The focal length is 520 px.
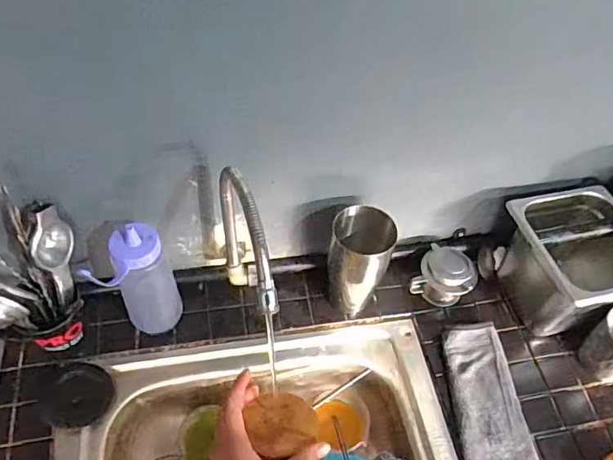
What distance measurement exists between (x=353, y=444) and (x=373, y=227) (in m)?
0.323

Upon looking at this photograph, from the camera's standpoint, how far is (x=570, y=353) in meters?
0.751

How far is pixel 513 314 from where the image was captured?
789 mm

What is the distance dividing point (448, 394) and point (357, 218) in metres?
0.274

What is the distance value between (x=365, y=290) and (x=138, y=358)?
329 mm

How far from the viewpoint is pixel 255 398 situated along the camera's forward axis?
0.568 m

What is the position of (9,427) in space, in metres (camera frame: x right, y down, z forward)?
(-0.374, 0.249, 0.634)

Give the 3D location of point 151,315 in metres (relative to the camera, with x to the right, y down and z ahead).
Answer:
(-0.208, 0.114, 0.684)

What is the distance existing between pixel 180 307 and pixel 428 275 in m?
0.362

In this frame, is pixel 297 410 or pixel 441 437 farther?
pixel 441 437

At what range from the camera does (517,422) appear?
674 millimetres

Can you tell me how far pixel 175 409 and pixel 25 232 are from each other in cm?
33.3

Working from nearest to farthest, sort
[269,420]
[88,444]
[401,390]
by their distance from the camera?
[269,420], [88,444], [401,390]

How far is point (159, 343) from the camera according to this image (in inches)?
28.69

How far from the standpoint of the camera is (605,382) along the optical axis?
731 mm

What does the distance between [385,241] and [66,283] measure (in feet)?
1.338

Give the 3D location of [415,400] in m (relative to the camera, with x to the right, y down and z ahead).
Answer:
(0.148, 0.232, 0.696)

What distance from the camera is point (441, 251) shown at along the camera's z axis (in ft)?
2.582

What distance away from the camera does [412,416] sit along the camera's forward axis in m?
0.685

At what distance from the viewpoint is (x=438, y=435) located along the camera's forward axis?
66.7cm

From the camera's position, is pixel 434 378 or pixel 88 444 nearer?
pixel 88 444

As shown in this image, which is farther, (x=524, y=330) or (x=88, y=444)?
(x=524, y=330)

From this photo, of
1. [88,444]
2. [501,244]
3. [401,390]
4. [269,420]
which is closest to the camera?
[269,420]
